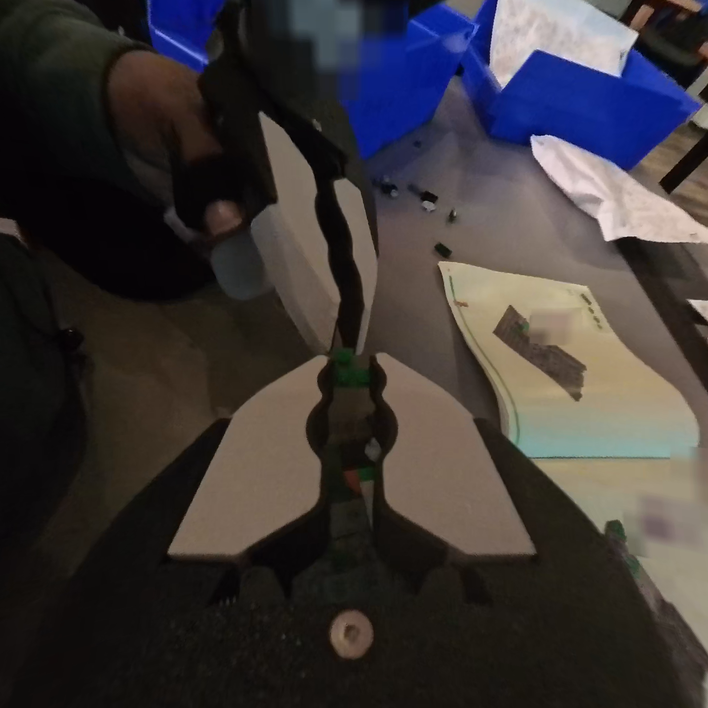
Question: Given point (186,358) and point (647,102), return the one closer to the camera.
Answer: point (186,358)

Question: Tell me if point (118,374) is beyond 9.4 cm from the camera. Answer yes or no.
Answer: yes

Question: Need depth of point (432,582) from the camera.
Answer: roughly 5.5 cm

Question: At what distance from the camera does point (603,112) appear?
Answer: roughly 52.9 cm

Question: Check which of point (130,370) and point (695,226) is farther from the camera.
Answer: point (695,226)

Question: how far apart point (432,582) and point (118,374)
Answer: roughly 21.2 cm

